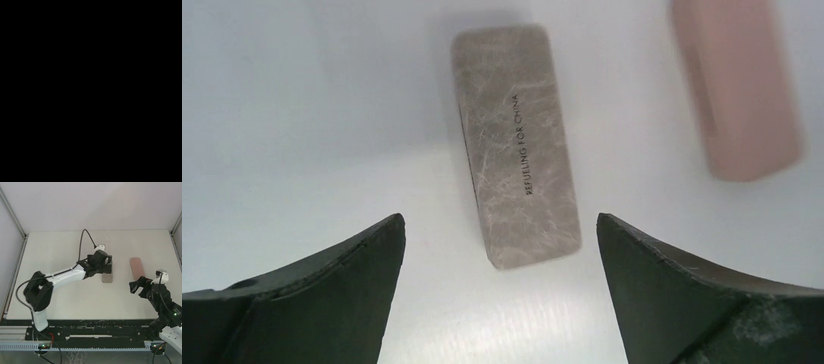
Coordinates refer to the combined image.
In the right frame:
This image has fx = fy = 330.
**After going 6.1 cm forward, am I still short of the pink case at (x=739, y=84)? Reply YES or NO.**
YES

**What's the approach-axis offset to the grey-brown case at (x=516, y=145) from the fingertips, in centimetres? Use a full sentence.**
To be level with the grey-brown case at (x=516, y=145), the gripper must still advance 7.4 cm.

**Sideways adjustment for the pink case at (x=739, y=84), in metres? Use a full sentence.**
The side-to-side move that centers the gripper on the pink case at (x=739, y=84) is 0.183 m to the right.

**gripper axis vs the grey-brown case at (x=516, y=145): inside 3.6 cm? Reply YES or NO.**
YES

